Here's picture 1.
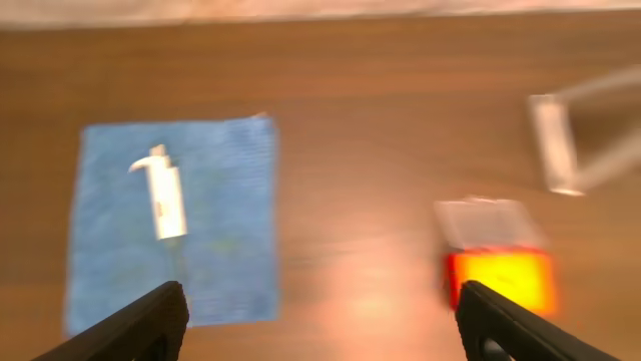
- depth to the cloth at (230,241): 49 cm
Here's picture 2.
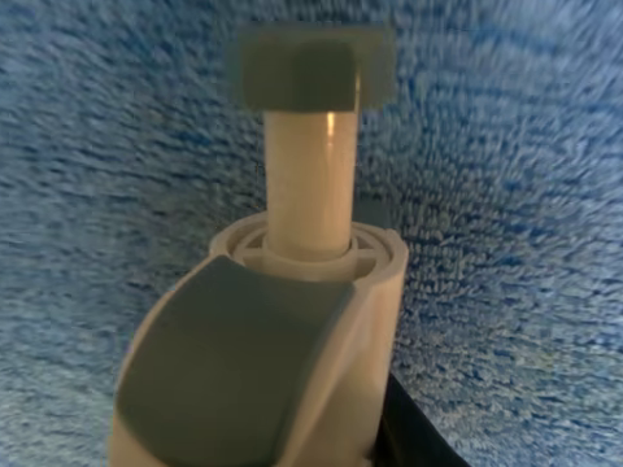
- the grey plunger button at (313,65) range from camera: 6 cm
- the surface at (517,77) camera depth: 8 cm
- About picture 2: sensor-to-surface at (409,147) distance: 8 cm
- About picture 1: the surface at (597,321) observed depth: 49 cm
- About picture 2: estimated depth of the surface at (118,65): 8 cm
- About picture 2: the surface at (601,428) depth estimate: 11 cm
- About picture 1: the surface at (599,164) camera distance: 55 cm
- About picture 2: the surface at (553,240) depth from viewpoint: 9 cm
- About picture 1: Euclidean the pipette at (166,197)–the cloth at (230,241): 12 cm
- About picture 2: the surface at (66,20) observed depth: 8 cm
